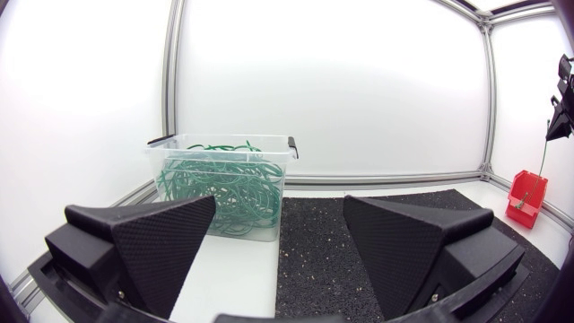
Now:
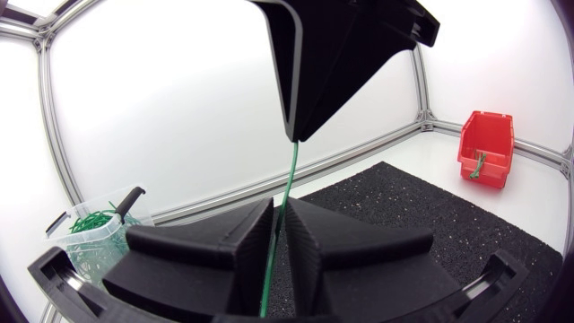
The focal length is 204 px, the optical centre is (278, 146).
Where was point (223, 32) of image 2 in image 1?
[372, 45]
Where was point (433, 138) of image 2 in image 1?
[487, 188]
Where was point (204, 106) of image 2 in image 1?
[343, 96]
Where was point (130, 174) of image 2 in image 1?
[250, 128]
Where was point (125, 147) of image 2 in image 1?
[256, 102]
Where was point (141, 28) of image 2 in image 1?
[304, 9]
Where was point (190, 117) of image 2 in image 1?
[329, 101]
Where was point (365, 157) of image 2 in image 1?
[439, 184]
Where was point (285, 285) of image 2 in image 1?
hidden
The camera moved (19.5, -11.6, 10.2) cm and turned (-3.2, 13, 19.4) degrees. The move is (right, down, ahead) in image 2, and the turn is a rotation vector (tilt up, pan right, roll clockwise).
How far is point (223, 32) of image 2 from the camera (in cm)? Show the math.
Match in image 1: (372, 45)
Lens distortion: too large to triangulate
Estimated depth ≈ 47.3 cm
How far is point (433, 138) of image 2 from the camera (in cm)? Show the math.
Match in image 1: (487, 188)
Lens distortion: too large to triangulate
Estimated depth ≈ 59.2 cm
